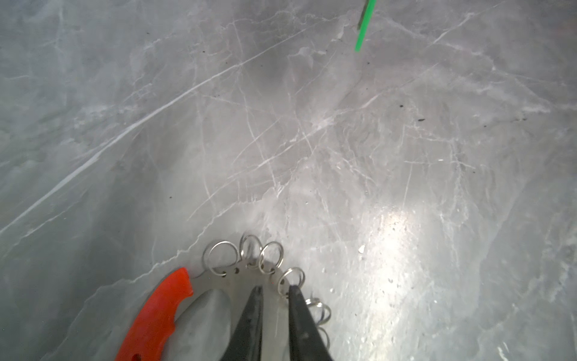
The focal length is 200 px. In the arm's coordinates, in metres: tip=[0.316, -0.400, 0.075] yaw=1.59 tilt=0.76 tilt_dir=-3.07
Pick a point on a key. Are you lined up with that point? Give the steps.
Key: at (362, 31)
Where the gripper would land if lowered vertically: (278, 280)
Error right in the image ≈ 0.087 m
Error up in the image ≈ 0.214 m
Image right, in the arm's axes = (cos(yaw), sin(yaw)) = (cos(1.59), sin(1.59)) = (-0.019, 1.000)
Image up, in the arm's axes = (-sin(yaw), cos(yaw)) = (-1.000, -0.019)
Move = error right · image right + error up · image up = 0.087 · (-0.019, 1.000) + 0.214 · (-1.000, -0.019) = (-0.216, 0.083) m
Goal = tip + move = (0.316, -0.400) + (-0.216, 0.083) = (0.100, -0.317) m
Distance to move = √((-0.216)² + 0.083²) = 0.231 m
Lined up (within 0.02 m)? 0.231 ≥ 0.02, so no
